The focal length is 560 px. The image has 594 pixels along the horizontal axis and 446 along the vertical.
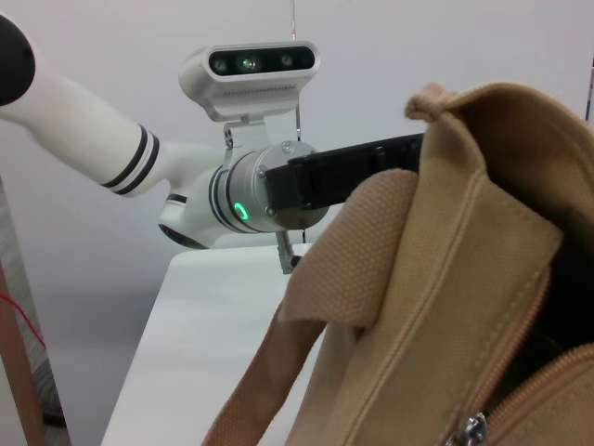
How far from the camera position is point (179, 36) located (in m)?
0.679

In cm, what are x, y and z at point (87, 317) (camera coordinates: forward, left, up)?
(85.6, 32.6, -14.0)

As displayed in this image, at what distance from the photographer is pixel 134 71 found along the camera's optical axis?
694 millimetres

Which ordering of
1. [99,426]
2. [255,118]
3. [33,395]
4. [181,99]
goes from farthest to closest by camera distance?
[33,395]
[99,426]
[181,99]
[255,118]

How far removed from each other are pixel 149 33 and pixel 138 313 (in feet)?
1.353

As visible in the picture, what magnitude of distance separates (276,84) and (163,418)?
0.323 metres

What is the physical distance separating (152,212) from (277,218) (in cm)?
43.7

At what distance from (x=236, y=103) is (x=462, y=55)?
1.316 feet

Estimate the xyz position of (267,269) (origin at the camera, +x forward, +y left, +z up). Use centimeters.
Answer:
(77.3, 4.9, -6.2)

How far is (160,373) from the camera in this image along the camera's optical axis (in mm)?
590

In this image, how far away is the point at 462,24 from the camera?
712 millimetres

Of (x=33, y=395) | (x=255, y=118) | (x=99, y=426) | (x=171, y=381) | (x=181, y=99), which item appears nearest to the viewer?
(x=255, y=118)

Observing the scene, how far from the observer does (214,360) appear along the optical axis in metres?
0.606

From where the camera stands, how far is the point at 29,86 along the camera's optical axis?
40.7 cm

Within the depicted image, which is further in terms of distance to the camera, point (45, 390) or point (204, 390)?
point (45, 390)

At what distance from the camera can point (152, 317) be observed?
690mm

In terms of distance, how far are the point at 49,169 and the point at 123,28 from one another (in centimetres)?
20.7

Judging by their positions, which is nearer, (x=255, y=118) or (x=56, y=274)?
(x=255, y=118)

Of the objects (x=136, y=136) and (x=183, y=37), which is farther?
(x=183, y=37)

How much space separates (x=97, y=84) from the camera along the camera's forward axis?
700 mm

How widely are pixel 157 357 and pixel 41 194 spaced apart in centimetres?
29.3

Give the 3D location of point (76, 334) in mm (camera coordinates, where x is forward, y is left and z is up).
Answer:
(871, 348, -169)

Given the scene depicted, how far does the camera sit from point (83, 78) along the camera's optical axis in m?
0.701
